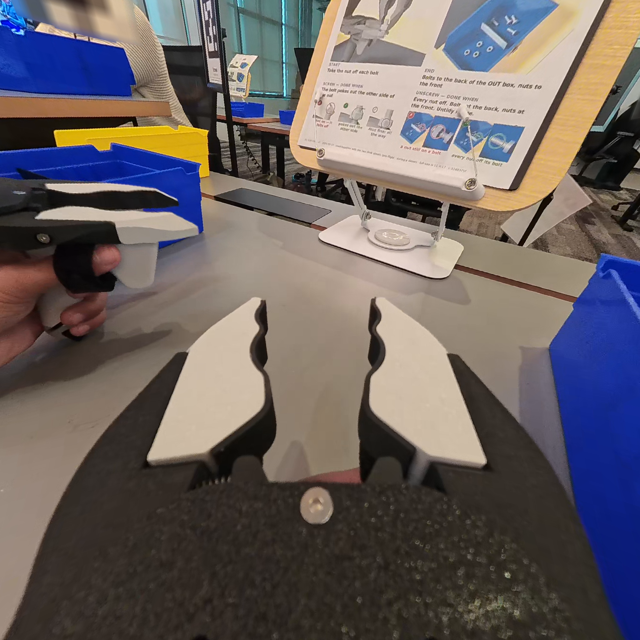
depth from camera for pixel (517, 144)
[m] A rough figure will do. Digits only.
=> 0.28
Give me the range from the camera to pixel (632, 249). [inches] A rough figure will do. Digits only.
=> 99
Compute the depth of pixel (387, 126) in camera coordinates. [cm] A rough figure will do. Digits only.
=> 33
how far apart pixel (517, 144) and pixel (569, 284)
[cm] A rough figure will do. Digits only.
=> 25
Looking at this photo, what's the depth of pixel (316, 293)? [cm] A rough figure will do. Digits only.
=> 34
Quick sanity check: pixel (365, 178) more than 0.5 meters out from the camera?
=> No.
